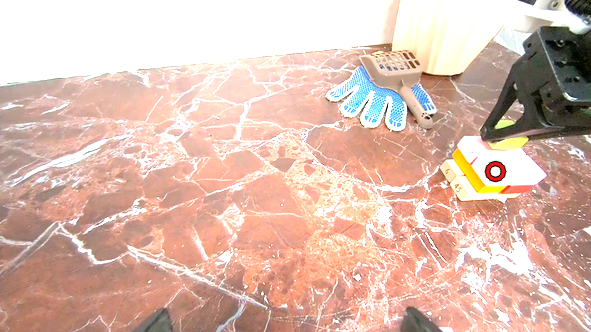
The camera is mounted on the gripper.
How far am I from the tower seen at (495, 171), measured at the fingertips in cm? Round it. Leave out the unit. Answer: 28
